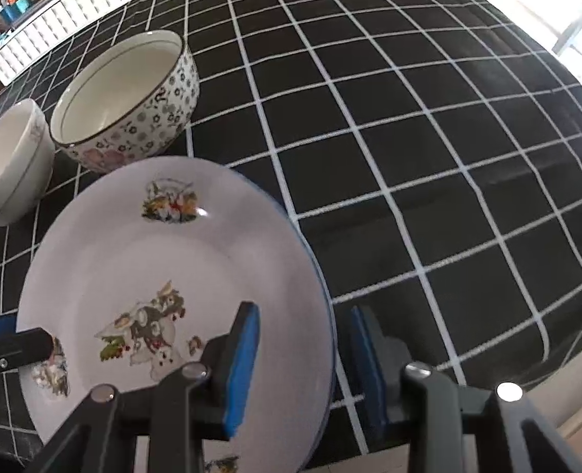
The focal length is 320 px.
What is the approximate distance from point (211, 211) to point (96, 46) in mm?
361

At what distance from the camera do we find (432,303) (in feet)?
0.45

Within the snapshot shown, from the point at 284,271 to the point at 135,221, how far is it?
9.6cm

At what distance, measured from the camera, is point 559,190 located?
145 mm

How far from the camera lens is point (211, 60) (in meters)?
0.23

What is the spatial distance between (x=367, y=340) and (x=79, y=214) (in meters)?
0.16

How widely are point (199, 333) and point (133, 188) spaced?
0.279 ft

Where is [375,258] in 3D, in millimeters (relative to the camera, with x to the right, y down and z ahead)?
(42, 11, 151)

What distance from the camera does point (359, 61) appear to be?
0.20m

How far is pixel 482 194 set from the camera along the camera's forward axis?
0.502ft

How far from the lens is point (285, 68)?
0.697 ft

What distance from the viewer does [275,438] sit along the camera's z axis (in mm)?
104

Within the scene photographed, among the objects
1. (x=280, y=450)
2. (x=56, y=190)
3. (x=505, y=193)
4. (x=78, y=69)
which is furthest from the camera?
(x=78, y=69)

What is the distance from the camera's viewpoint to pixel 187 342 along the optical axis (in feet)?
0.46

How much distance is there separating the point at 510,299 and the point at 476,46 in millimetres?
218

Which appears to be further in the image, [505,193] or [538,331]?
[505,193]

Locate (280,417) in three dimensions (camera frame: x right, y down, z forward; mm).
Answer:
(-5, 71, 108)

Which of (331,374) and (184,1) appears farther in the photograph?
(184,1)

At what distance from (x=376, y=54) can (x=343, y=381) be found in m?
0.23

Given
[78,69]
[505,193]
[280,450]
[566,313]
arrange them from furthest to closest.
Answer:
[78,69] → [505,193] → [566,313] → [280,450]

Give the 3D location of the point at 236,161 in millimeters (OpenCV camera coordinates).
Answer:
(-33, -45, 185)

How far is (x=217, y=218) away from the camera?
0.15 m

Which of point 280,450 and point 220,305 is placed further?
point 220,305
